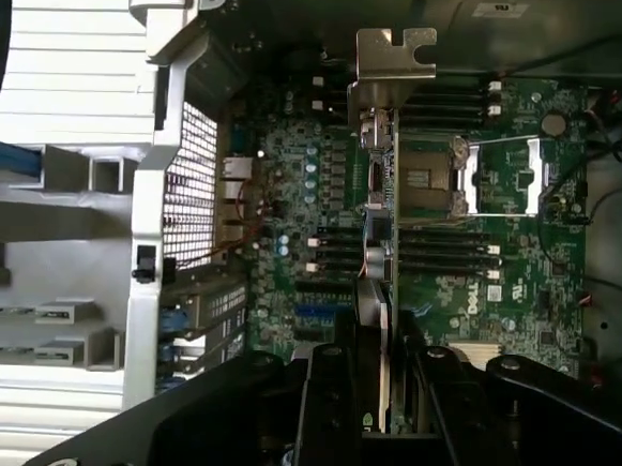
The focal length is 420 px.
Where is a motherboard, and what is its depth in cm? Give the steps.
Position in the image: (467, 171)
Endpoints: (255, 218), (584, 227)
Size in pixels = √((584 - 255)² + (227 - 218)²) = 329 px
Real size ≈ 27.7 cm
Depth = focal length × real size / size in pixels = 420 × 27.7 / 329 = 35.4 cm
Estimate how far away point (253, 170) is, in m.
0.343
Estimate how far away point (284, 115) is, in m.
0.369
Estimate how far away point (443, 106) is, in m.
0.358
